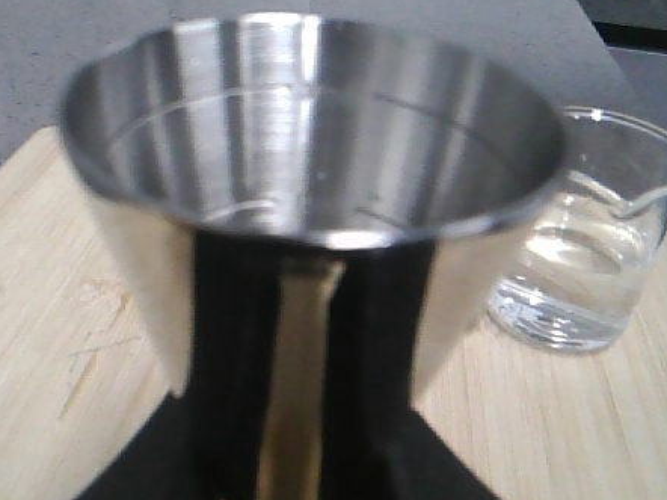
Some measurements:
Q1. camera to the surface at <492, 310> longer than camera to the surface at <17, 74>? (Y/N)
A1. N

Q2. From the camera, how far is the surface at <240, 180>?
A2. about 0.087m

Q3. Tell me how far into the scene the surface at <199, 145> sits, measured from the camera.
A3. about 0.083m

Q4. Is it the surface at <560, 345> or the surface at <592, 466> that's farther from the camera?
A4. the surface at <560, 345>

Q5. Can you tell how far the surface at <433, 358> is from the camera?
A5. about 0.070m

